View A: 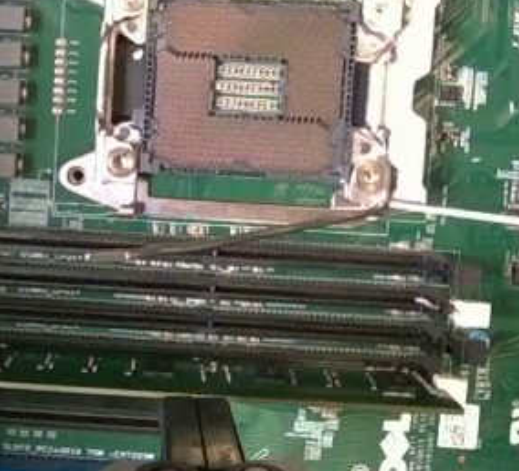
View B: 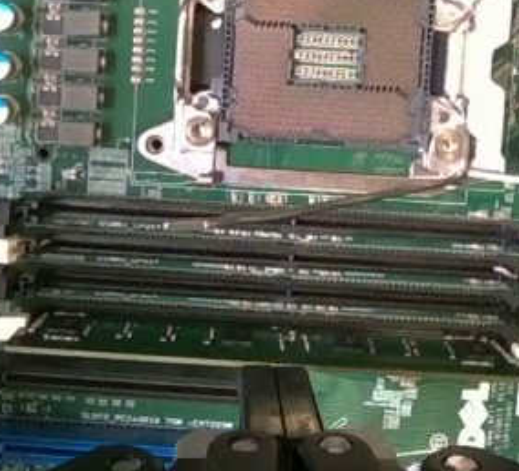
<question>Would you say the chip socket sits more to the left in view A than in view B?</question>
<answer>yes</answer>
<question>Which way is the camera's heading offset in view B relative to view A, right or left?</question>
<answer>left</answer>
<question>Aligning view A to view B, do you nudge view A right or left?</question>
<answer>right</answer>
